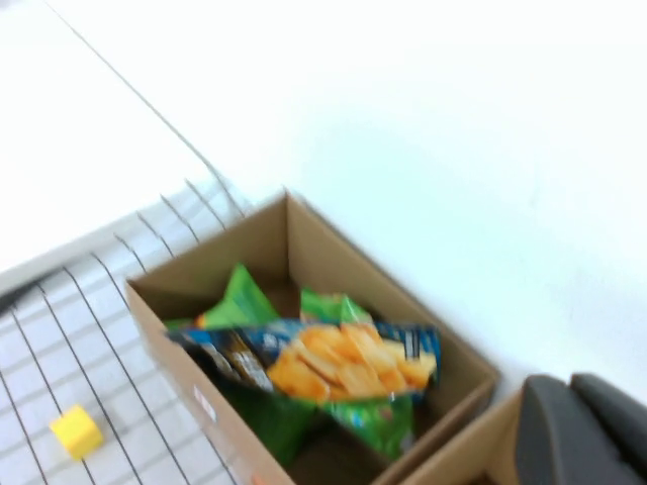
Depth reading at the spot at x=129, y=223?

It's 85 centimetres away.

The chip bag at x=345, y=364 vs the spot at x=140, y=335: is the first one farther from the camera?

no

the depth at the spot at x=241, y=424?

It's about 51 centimetres away.

